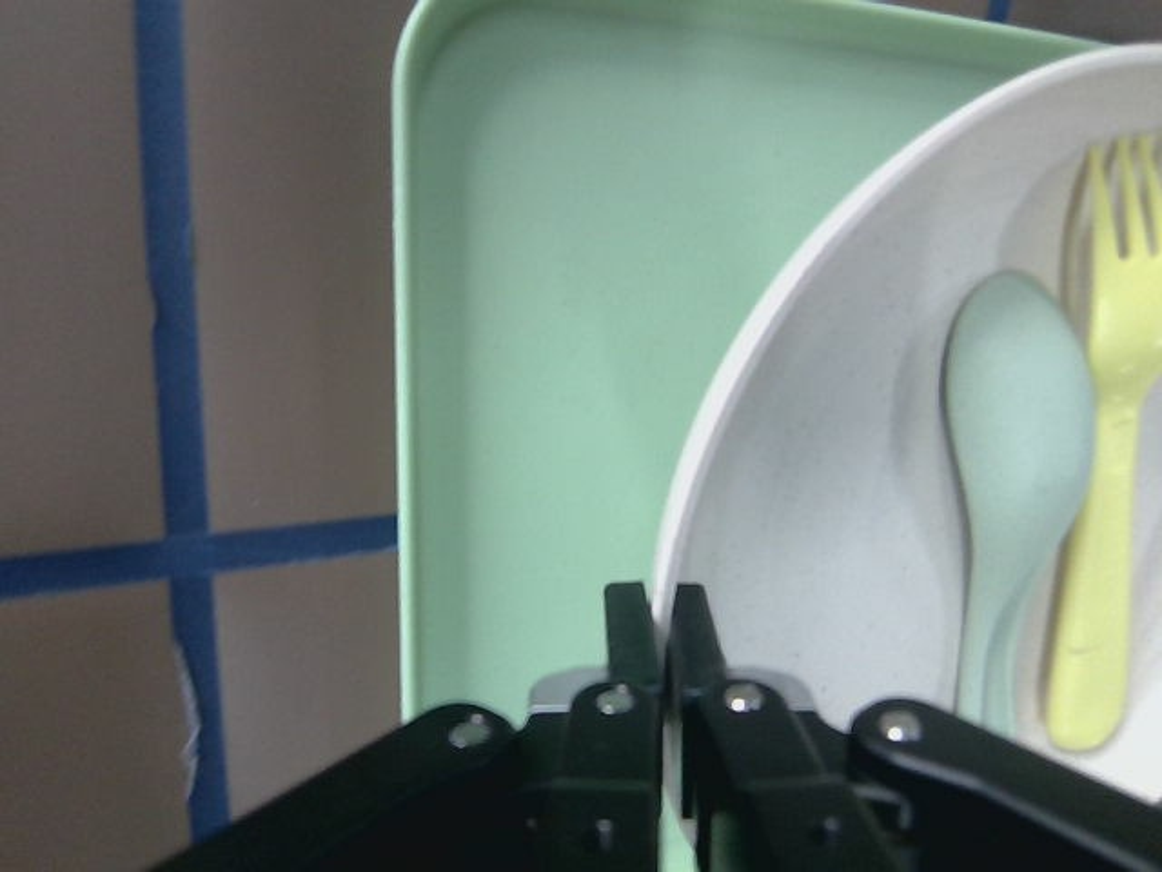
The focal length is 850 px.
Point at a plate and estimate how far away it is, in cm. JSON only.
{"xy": [817, 518], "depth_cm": 18.6}
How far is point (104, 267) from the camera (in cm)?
18.8
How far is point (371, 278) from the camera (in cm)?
20.8
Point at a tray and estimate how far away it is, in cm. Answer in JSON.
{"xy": [614, 168], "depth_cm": 22.2}
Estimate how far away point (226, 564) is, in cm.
20.6
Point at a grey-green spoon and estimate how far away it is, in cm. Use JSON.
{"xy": [1019, 389], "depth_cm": 19.9}
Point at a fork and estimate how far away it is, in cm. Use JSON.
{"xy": [1122, 331], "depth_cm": 21.2}
